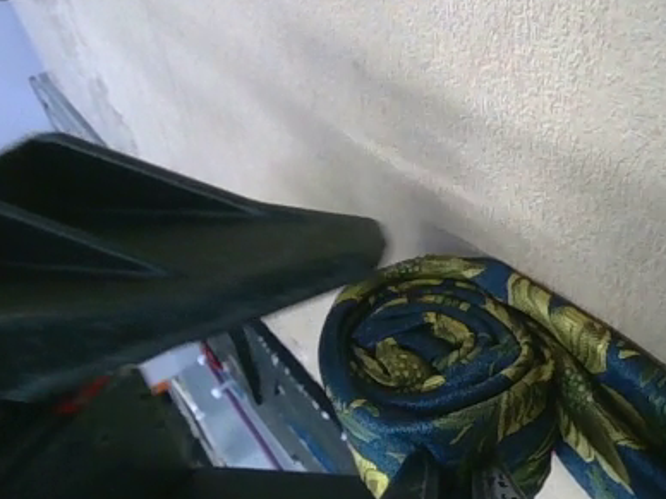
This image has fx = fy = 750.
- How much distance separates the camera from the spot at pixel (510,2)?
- 4.6 in
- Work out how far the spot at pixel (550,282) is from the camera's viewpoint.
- 5.7 in
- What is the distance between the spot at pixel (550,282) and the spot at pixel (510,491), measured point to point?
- 2.0 in
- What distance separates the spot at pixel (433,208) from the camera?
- 6.8 in
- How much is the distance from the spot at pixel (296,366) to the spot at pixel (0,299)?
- 10.2 in
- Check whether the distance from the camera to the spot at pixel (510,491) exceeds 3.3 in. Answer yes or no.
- Yes
